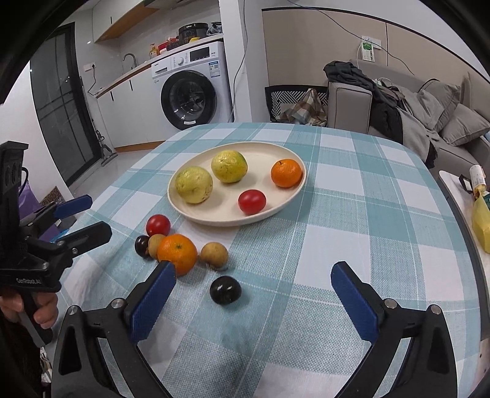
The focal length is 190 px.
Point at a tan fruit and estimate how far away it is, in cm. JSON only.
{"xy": [214, 256], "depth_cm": 16.5}
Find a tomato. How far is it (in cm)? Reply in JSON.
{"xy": [252, 201], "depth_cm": 20.7}
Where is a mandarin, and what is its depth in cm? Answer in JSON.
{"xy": [285, 173], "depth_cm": 23.3}
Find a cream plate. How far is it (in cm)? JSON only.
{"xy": [288, 200], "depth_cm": 19.8}
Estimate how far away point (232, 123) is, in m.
0.503
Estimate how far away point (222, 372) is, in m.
0.105
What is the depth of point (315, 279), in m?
0.160
